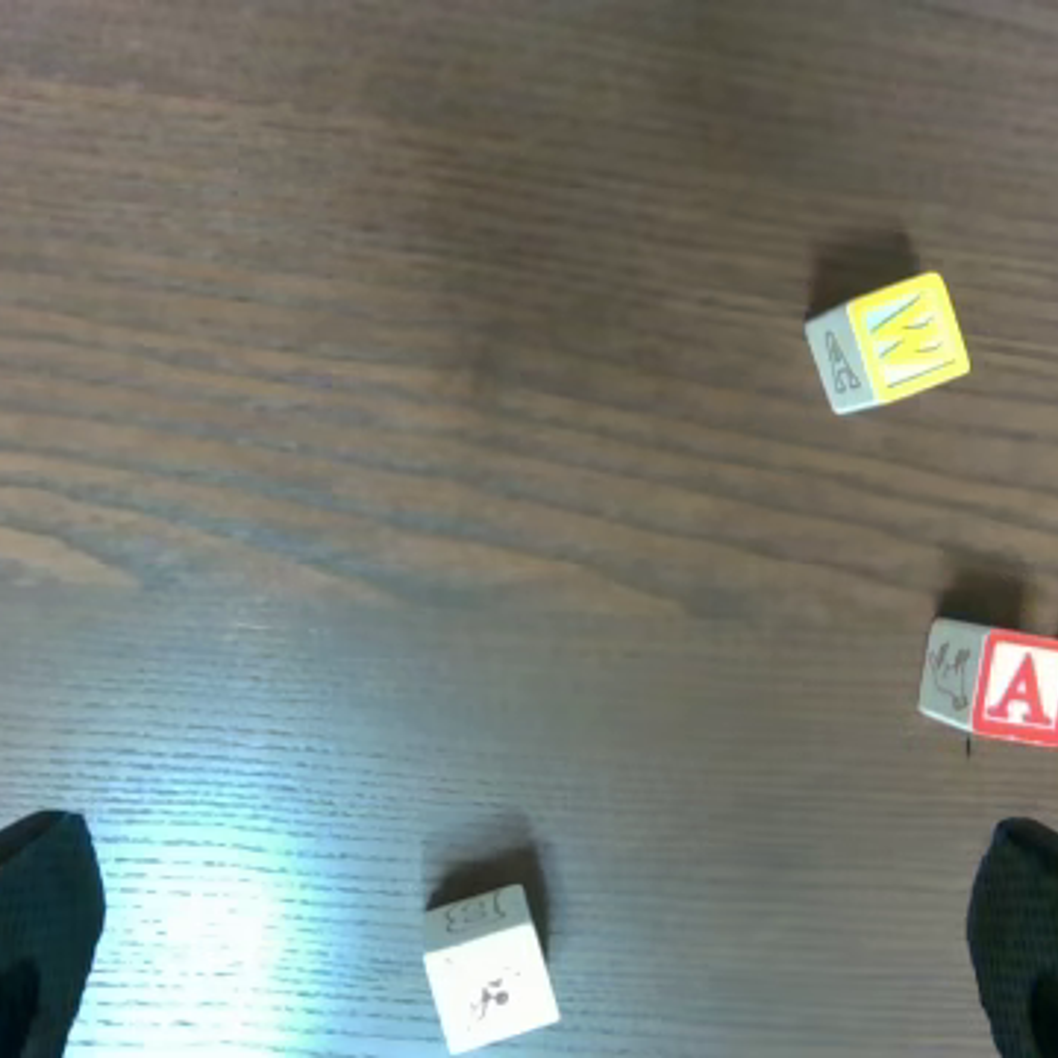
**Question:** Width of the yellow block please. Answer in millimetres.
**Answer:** 28mm

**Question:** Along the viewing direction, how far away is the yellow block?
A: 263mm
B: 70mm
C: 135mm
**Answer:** A: 263mm

